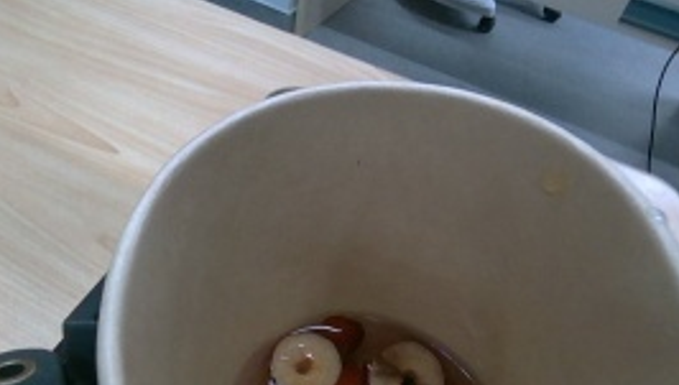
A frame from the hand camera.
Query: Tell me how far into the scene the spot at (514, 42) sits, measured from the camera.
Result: around 1.908 m
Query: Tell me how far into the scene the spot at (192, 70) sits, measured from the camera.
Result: around 0.379 m
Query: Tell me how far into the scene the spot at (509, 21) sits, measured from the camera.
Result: around 2.027 m
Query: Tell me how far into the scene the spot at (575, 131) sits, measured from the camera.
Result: around 1.567 m
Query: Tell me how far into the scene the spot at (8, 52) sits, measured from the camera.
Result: around 0.355 m
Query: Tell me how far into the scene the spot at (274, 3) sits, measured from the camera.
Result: around 1.636 m
